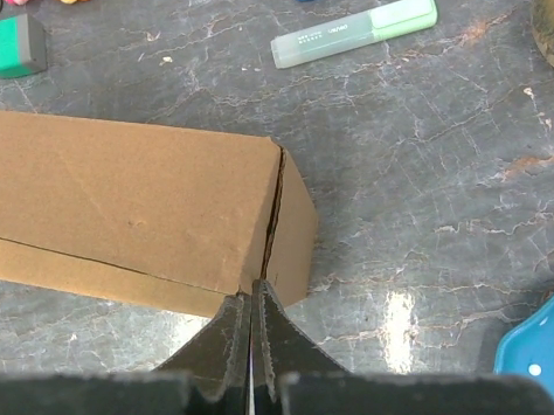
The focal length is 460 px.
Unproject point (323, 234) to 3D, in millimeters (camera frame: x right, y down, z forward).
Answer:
(33, 20, 330)

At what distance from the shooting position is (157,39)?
1.216 feet

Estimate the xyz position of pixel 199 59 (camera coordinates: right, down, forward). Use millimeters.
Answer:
(-61, -117, 363)

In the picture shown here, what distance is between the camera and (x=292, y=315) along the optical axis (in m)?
0.327

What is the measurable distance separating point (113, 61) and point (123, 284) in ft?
0.920

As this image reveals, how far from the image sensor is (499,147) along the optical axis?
0.319m

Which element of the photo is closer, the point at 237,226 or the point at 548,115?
the point at 237,226

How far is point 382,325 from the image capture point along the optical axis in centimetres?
31.7

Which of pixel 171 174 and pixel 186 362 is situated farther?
pixel 171 174

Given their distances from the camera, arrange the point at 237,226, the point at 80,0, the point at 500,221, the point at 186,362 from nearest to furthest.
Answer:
the point at 186,362, the point at 237,226, the point at 500,221, the point at 80,0

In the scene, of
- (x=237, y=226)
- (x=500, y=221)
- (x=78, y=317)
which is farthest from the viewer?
(x=78, y=317)

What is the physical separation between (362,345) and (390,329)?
0.074 ft

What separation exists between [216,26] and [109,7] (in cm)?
9.7

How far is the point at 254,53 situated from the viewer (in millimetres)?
356

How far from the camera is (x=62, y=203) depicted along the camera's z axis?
0.157m

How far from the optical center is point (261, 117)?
0.349 metres

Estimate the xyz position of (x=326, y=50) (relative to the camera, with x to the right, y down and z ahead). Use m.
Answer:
(0.036, -0.113, 0.336)

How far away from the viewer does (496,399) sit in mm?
33

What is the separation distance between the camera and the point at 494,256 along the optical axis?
311 millimetres

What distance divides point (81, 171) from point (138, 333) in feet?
0.705

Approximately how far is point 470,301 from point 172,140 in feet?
0.779

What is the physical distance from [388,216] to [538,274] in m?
0.103

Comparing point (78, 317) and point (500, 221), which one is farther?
point (78, 317)
